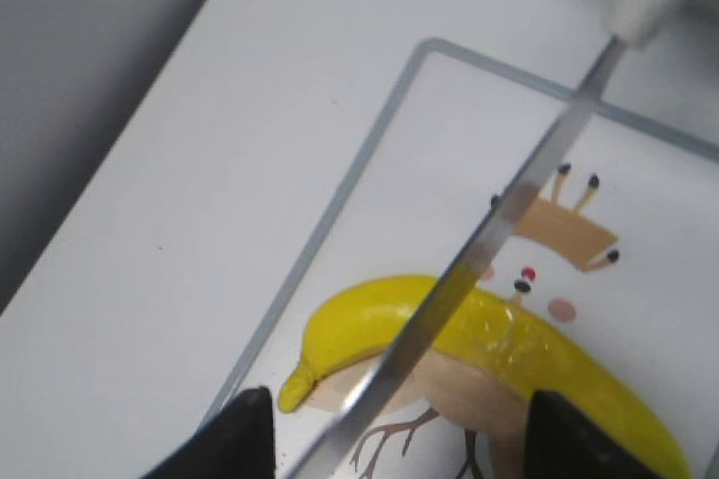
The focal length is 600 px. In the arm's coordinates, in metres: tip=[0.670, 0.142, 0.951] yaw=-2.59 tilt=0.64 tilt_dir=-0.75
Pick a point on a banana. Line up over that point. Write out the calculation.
Banana: pixel (493, 336)
Where the gripper would land: (463, 437)
Gap right in the image ≈ 0.016 m
Gap up in the image ≈ 0.044 m
Image right, in the arm's axes = (cos(yaw), sin(yaw)) = (cos(-2.59), sin(-2.59)) = (-0.852, -0.524)
Image up, in the arm's axes = (-sin(yaw), cos(yaw)) = (0.524, -0.852)
Move = gap right × image right + gap up × image up = 0.016 × (-0.852, -0.524) + 0.044 × (0.524, -0.852) = (0.009, -0.046) m
Goal = tip + move = (0.670, 0.142) + (0.009, -0.046) = (0.679, 0.096) m
Length of the move = √(0.009² + (-0.046)²) = 0.047 m
Already lined up (within 0.02 m)? 0.047 ≥ 0.02, so no
